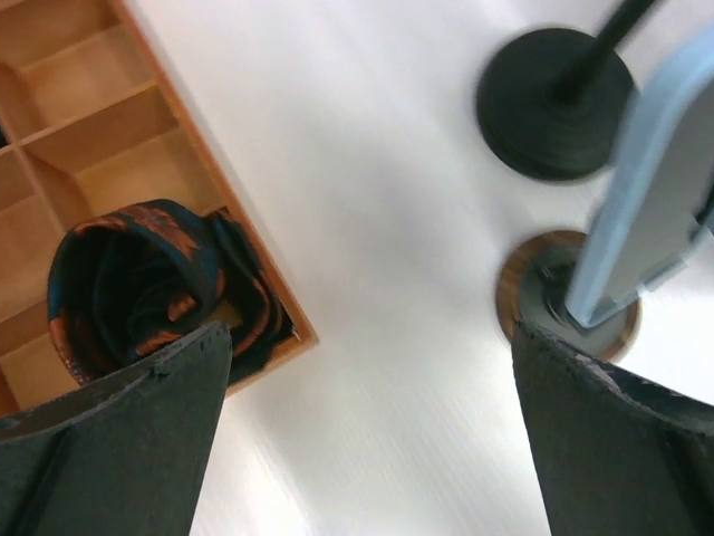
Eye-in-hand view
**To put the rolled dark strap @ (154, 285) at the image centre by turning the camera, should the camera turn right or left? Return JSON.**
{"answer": "left"}

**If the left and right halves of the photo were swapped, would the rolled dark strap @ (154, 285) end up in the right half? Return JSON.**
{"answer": "yes"}

